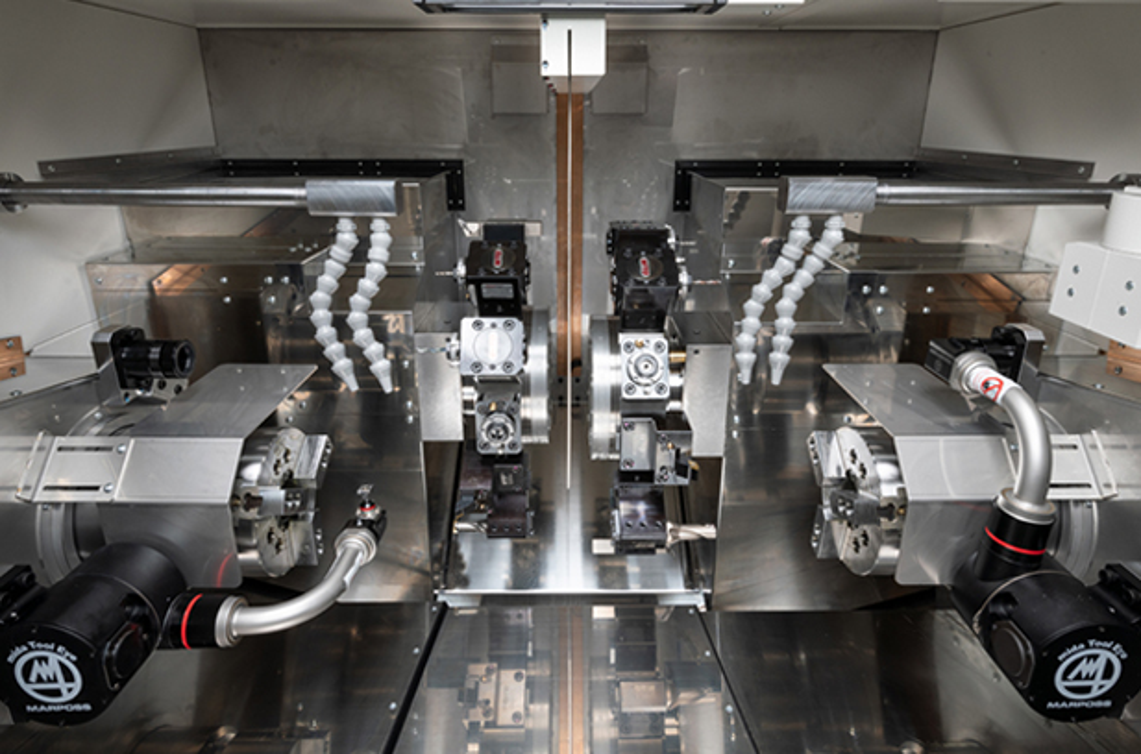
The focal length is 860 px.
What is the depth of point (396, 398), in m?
1.07
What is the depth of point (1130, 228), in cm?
78.0
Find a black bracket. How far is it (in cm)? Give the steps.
Pixel: (355, 170)
Edges: (220, 163), (463, 178)
Apparent size = sqrt((463 - 220)**2 + (178 - 163)**2) = 243 px
True size ~ 38.1 cm
Distance from the camera = focal length * true size / apparent size = 860 * 38.1 / 243 = 134.8 cm
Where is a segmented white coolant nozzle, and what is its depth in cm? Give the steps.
Pixel: (365, 304)
Edges: (376, 218), (381, 389)
Apparent size = sqrt((381 - 376)**2 + (389 - 218)**2) = 171 px
True size ~ 19.2 cm
Distance from the camera = focal length * true size / apparent size = 860 * 19.2 / 171 = 96.6 cm
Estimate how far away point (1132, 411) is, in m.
0.84
